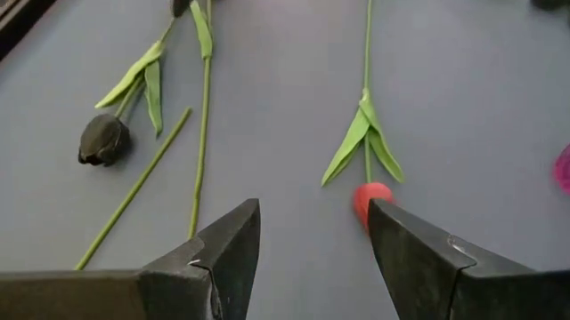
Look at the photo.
1. In this image, is pixel (484, 181) over 10 centimetres away from the camera?
yes
2. What's the distance between pixel (338, 269) and pixel (374, 152) (cm)?
approx. 11.4 centimetres
3. Give me the depth of pixel (374, 152). Answer in cm.
approx. 27.7 centimetres
4. what is distance of pixel (255, 163) to the camera
Answer in cm.
approx. 26.8 centimetres
5. Say the depth of pixel (338, 269). Answer in cm.
approx. 23.5 centimetres
